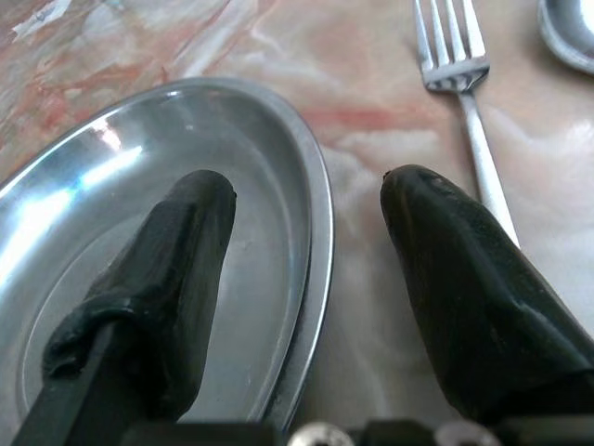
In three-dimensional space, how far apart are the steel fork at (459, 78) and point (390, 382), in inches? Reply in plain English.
Looks like 4.2 inches.
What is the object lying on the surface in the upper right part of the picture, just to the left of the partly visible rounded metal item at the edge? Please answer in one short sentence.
It is a metal fork.
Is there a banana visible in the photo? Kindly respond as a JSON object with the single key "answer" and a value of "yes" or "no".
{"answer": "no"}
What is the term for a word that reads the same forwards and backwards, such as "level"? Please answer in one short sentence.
Such a word is called a palindrome.
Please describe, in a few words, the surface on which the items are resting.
A marble-patterned surface in pinkish-beige tones
